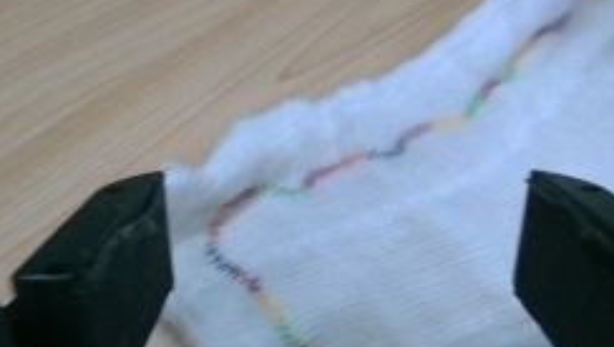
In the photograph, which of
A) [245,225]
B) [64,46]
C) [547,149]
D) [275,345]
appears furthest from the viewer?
[64,46]

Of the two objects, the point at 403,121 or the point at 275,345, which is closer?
the point at 275,345

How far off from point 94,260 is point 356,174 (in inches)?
4.59

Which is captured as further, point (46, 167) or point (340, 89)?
point (340, 89)

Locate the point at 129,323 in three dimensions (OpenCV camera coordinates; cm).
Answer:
(-2.7, 2.3, 8.0)

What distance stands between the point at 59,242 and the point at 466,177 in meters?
0.137

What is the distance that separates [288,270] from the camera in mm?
158

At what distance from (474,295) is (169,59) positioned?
0.452 feet

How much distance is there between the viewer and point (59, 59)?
207 mm

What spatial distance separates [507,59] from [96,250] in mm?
178

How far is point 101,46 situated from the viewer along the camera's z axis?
212 mm

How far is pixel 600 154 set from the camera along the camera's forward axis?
18.9 cm

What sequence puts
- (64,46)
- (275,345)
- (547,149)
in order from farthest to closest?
(64,46) > (547,149) > (275,345)

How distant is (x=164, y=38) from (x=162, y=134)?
4.8 cm

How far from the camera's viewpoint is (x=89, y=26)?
8.60 inches

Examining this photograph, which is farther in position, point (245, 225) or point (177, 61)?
point (177, 61)

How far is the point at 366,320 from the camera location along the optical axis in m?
0.149

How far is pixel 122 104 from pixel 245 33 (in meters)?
0.057

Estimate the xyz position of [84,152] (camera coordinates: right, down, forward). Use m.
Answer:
(-0.074, -0.007, 0.181)

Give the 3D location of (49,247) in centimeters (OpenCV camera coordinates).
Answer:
(-3.6, 1.0, 7.5)

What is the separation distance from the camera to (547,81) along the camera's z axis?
210mm

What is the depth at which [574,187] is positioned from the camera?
0.312ft

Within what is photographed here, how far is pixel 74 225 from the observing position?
0.266 ft
